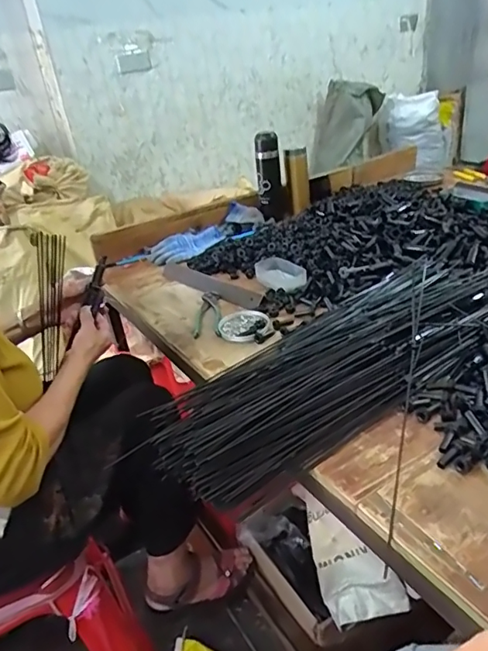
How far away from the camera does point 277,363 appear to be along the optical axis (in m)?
0.701

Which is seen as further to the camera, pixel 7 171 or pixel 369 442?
pixel 7 171

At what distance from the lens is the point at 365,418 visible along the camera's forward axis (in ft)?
2.054

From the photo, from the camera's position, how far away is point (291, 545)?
1115 millimetres

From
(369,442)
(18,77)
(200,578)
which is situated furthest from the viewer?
(18,77)

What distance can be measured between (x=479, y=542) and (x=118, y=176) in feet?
7.939

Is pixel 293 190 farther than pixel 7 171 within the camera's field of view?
No

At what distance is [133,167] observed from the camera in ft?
8.228

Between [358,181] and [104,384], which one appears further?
[358,181]

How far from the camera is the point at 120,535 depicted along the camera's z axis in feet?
4.017

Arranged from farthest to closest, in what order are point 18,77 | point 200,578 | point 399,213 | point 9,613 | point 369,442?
point 18,77 > point 399,213 > point 200,578 > point 9,613 > point 369,442

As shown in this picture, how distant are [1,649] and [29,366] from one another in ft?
2.447

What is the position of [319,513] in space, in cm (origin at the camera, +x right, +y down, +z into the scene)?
(15.0, 37.4, 98.5)

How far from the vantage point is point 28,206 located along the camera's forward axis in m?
2.075

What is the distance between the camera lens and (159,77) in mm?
2472

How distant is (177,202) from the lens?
8.686 ft

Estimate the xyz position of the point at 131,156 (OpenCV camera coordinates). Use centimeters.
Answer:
(-58.6, -88.1, 257.3)

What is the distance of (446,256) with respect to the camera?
3.157 ft

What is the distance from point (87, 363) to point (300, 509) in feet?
2.088

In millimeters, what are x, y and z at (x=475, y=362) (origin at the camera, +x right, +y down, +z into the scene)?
(309, 49, 659)

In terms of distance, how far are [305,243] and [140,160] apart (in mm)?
1770

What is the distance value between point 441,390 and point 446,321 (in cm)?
11.5

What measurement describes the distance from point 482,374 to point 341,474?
0.761 ft
